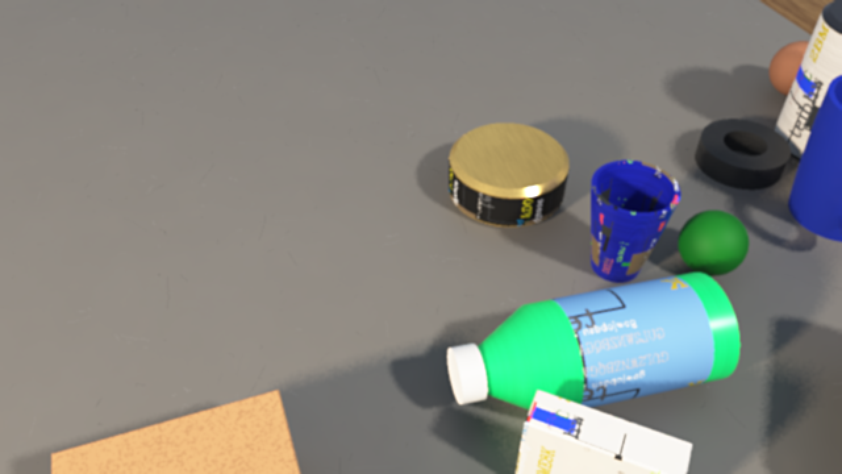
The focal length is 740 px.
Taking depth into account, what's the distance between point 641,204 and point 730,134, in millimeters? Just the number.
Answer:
150
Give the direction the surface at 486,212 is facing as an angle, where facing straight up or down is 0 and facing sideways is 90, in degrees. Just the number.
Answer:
90
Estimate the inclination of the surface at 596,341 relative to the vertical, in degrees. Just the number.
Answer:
61
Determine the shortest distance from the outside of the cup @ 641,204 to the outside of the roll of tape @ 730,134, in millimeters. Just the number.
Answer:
108
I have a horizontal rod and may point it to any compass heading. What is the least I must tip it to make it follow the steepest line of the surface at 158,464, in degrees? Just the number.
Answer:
0
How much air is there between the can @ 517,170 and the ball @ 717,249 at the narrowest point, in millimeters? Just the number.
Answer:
83
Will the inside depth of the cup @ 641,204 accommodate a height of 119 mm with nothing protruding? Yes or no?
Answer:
no
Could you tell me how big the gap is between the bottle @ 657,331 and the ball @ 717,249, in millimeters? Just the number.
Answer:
37
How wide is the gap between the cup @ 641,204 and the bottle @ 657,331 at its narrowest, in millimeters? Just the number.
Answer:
30
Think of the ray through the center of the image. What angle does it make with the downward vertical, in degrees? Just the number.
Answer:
46
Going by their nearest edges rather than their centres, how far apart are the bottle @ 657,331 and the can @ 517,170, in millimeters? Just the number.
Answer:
98
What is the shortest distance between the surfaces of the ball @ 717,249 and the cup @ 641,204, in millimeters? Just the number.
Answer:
18
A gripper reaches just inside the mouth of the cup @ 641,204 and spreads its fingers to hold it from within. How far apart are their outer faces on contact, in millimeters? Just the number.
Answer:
47
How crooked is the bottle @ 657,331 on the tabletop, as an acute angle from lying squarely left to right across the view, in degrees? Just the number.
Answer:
14
